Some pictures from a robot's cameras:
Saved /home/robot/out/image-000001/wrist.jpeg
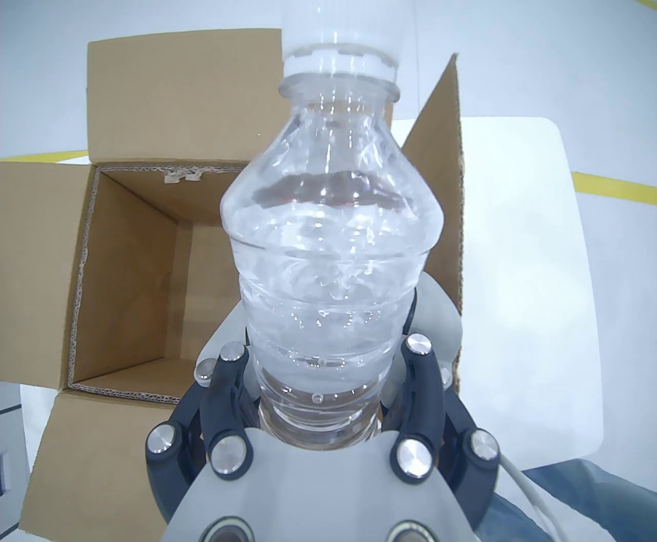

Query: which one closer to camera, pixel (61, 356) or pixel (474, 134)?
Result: pixel (61, 356)
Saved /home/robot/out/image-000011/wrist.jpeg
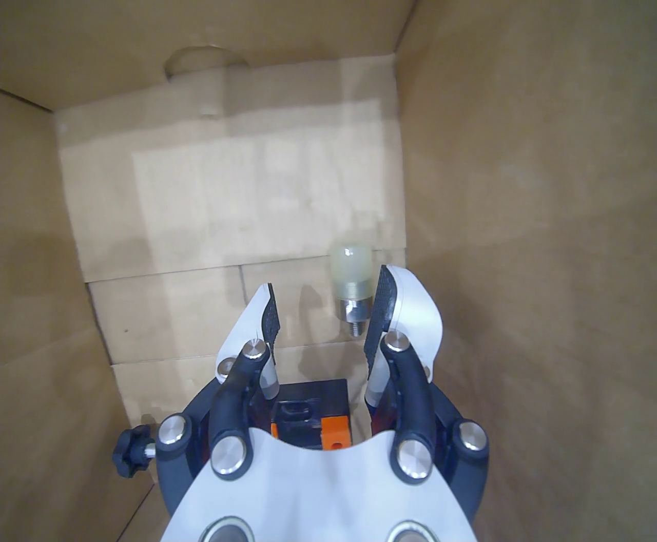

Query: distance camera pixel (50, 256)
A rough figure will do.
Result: 6 inches
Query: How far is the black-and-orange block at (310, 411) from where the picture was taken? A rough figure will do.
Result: 7 inches
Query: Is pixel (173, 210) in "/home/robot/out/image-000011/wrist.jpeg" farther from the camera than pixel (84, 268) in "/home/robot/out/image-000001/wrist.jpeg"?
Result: no
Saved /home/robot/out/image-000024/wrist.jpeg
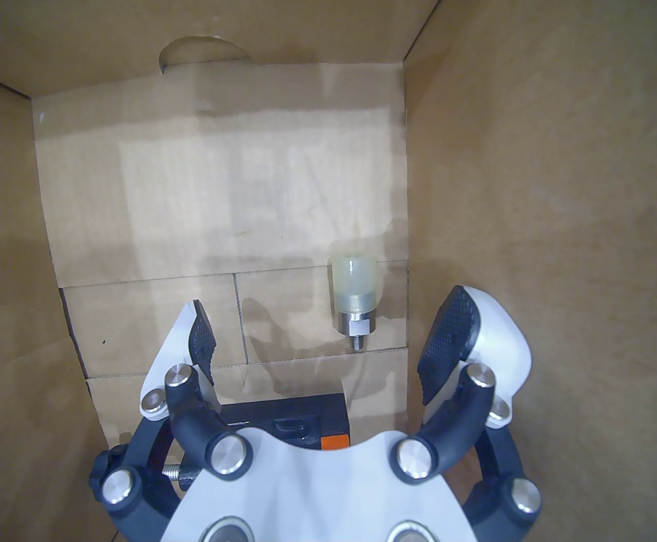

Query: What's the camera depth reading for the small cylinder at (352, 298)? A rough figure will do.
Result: 6 inches
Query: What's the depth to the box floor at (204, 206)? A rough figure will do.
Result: 6 inches
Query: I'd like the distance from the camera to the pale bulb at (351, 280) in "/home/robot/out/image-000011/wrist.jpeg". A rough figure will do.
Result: 6 inches
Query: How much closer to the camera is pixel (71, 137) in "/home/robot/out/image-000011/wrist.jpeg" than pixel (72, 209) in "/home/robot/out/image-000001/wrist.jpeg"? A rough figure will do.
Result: 3 inches
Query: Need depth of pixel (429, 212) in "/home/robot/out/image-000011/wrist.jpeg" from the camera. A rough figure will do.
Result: 5 inches
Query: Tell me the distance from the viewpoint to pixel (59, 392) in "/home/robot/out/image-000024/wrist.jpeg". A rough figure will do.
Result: 6 inches
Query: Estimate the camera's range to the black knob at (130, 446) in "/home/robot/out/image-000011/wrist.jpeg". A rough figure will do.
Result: 6 inches
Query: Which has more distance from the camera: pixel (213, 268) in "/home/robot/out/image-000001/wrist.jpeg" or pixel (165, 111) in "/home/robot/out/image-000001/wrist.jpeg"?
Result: pixel (213, 268) in "/home/robot/out/image-000001/wrist.jpeg"
